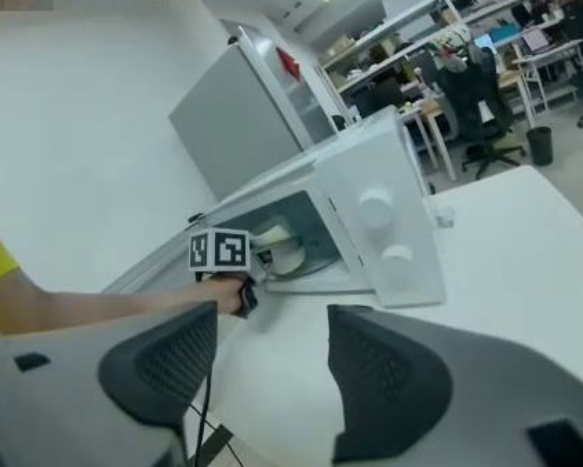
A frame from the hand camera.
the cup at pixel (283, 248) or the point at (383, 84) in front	cup at pixel (283, 248)
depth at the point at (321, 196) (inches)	10.7
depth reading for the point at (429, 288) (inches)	9.6
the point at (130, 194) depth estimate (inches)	29.1
